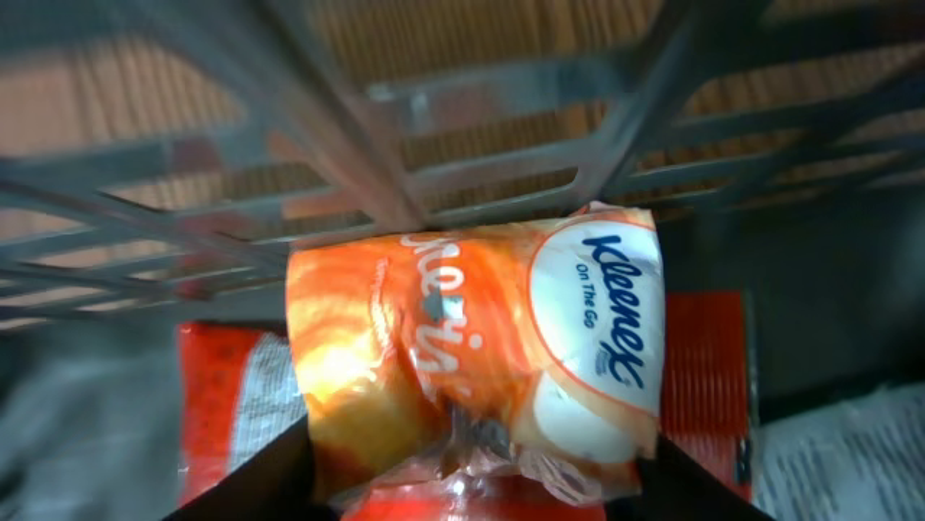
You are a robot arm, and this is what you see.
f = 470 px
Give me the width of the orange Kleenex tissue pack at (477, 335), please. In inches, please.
The orange Kleenex tissue pack at (477, 335): about 2.3 in.
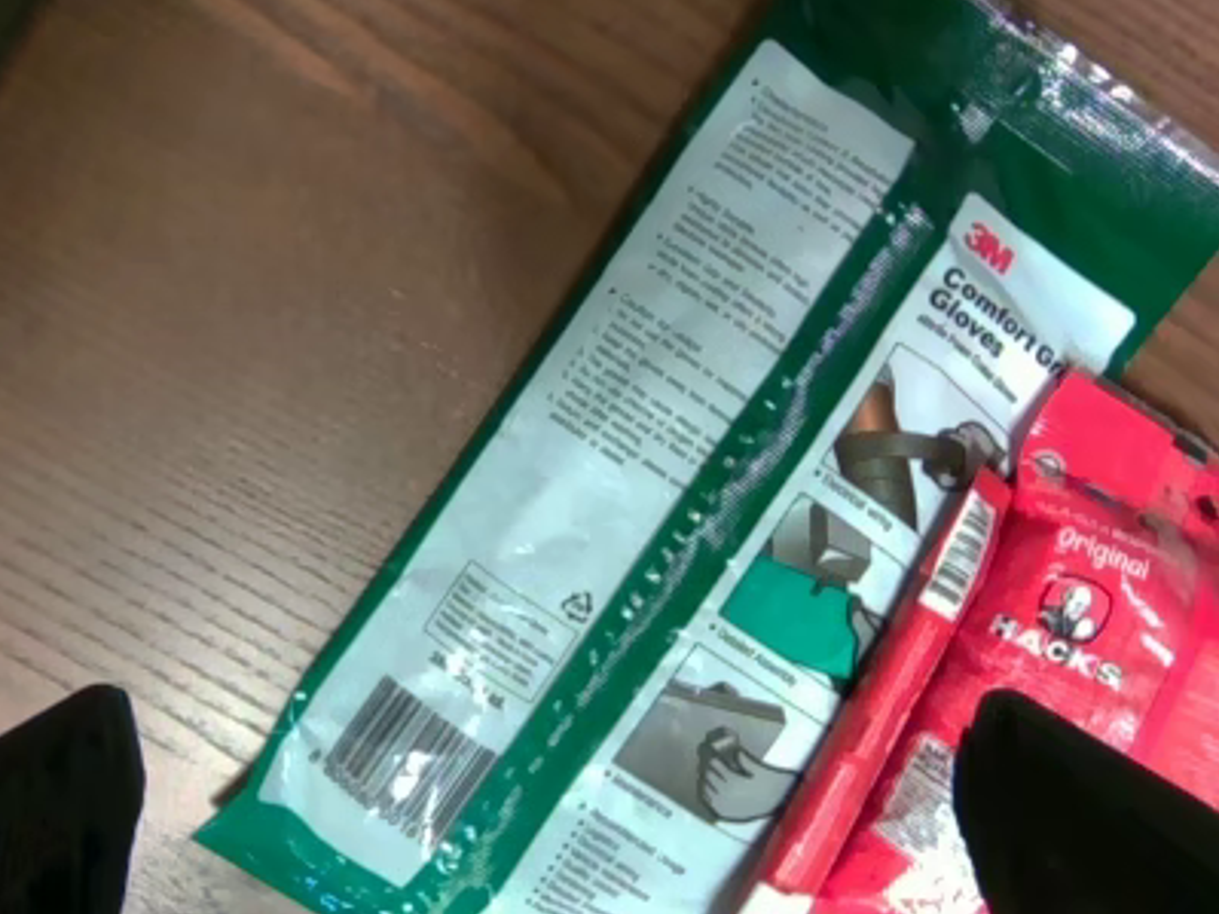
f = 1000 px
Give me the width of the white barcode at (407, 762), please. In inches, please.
The white barcode at (407, 762): about 1.4 in.
